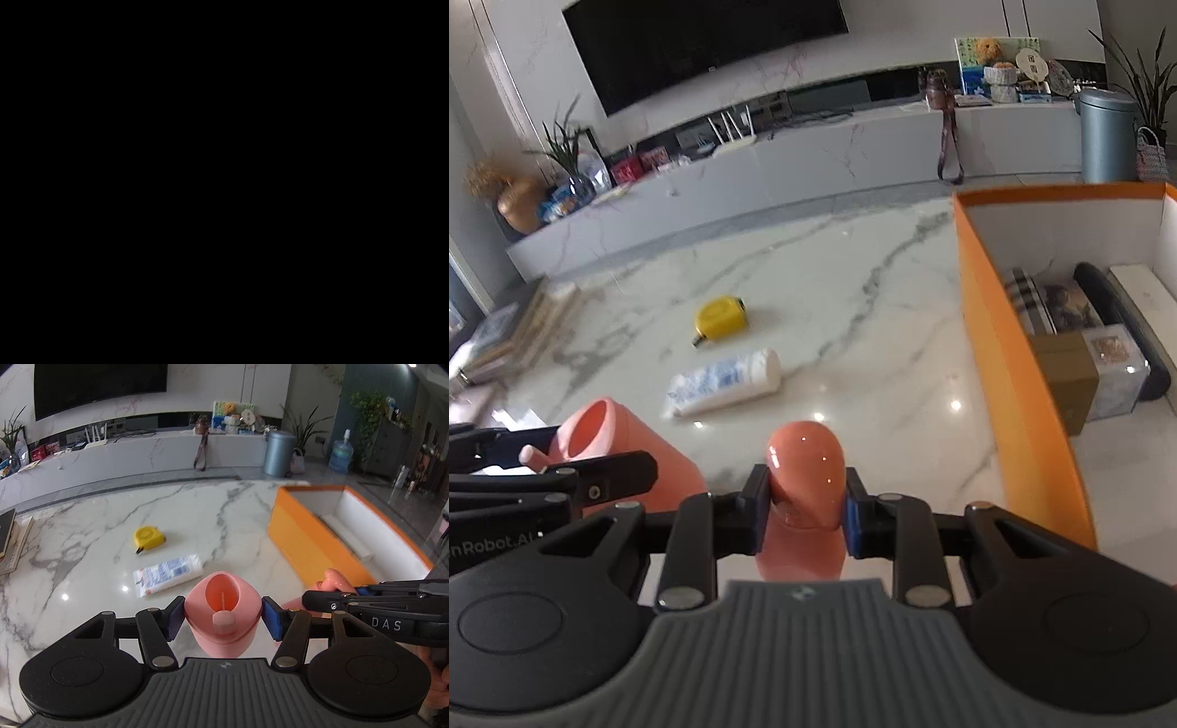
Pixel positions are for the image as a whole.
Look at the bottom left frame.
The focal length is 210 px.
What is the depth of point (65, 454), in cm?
122.2
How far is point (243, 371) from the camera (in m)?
1.397
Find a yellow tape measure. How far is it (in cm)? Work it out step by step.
Location: (149, 537)
Opposite edges: (133, 541), (162, 532)
Size in pixels = sqrt((162 - 133)^2 + (541 - 532)^2) = 30 px
Physical size ≈ 5.9 cm
Depth = focal length * physical size / size in pixels = 210 * 5.9 / 30 = 41.3 cm
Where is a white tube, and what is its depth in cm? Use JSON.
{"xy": [169, 573], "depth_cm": 32.4}
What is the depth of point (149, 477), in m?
1.567
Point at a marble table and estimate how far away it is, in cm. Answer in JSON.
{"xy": [97, 521], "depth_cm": 44.2}
